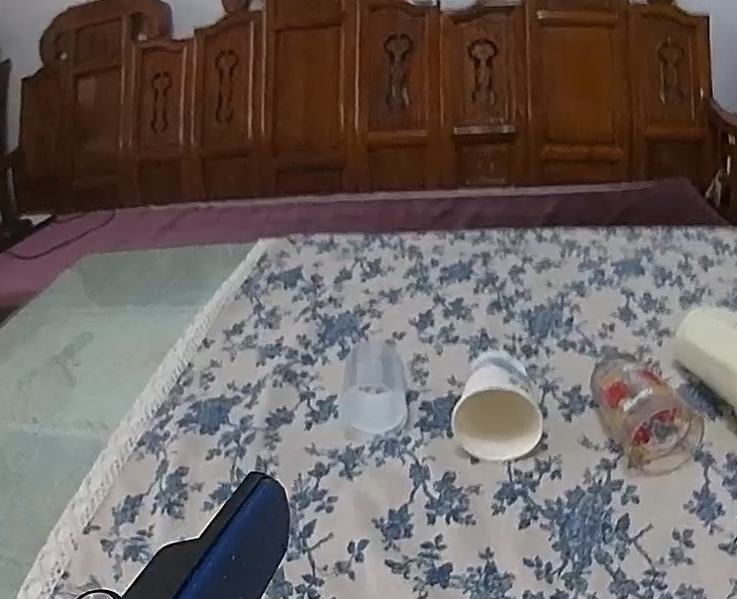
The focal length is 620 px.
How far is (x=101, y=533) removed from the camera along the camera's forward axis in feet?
1.50

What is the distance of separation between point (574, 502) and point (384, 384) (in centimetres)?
18.7

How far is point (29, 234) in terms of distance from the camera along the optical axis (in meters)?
1.67

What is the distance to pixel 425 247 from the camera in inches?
36.02

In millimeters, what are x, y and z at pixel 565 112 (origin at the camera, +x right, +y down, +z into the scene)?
(485, -480, 1469)

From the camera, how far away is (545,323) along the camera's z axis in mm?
676

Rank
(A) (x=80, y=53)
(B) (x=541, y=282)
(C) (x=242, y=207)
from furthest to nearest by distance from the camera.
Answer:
(A) (x=80, y=53) > (C) (x=242, y=207) > (B) (x=541, y=282)

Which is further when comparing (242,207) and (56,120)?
(56,120)

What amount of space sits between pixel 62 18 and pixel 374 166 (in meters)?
1.19

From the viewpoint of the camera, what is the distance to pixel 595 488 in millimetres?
438

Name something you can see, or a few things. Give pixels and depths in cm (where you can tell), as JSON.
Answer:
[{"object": "blue-flowered tablecloth", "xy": [541, 582], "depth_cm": 36.9}, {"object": "frosted clear cup", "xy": [374, 389]}, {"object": "bare glass tabletop", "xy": [67, 360]}, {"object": "white paper cup", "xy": [496, 405], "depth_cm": 47.6}]

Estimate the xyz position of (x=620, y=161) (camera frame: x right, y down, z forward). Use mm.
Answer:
(627, -357, 1452)

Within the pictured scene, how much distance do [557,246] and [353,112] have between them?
893 mm

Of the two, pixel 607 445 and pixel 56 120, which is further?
pixel 56 120

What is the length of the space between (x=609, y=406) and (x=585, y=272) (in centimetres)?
34.7

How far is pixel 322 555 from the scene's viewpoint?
420mm

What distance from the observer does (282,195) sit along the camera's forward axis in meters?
1.67

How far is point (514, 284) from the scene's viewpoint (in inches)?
30.52
